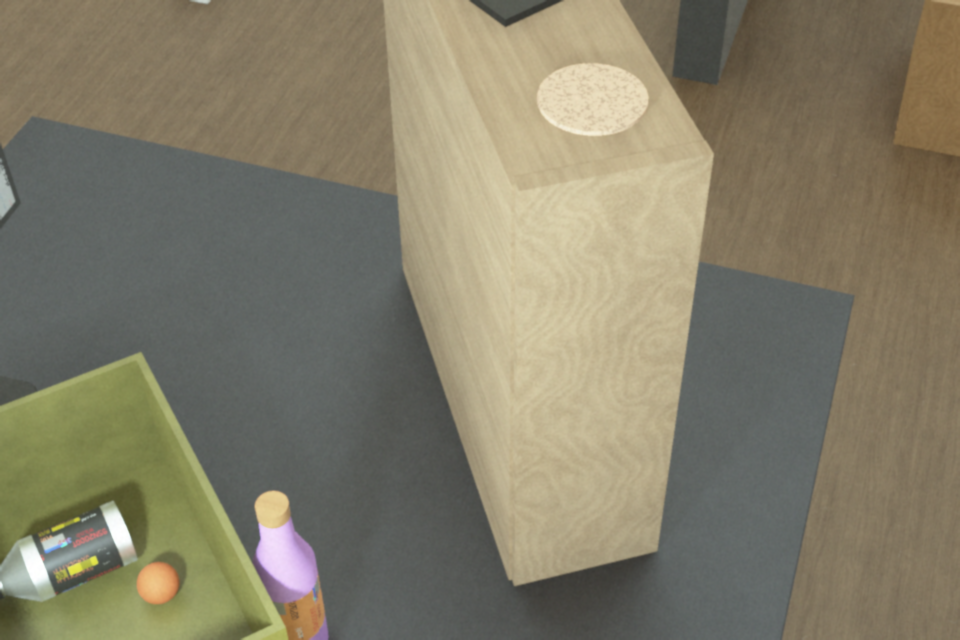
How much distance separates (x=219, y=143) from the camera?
326.6cm

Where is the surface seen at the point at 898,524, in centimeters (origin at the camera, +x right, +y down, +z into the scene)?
(75.3, 36.8, 250.4)

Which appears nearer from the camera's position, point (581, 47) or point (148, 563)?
point (581, 47)

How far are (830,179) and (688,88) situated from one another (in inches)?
17.54

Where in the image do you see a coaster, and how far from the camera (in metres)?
(592, 99), 1.135 metres

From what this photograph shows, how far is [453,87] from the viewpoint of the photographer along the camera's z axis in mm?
1214

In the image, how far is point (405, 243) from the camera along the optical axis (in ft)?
5.64

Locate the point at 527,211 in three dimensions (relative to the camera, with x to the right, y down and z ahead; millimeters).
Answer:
(37, -84, 1081)

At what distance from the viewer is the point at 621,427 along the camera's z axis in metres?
1.31

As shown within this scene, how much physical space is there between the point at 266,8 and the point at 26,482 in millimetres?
2369

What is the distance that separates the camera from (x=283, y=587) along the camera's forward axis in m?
1.30

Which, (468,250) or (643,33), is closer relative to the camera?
(468,250)

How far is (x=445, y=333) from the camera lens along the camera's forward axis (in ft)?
5.08

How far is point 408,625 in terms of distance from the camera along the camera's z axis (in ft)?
4.70

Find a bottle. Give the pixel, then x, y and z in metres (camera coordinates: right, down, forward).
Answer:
[288,570], at (-0.178, 0.233, 1.294)

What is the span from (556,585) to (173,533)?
418 mm

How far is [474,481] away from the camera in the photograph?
155.7 centimetres

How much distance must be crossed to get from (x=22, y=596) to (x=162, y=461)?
22.5 cm
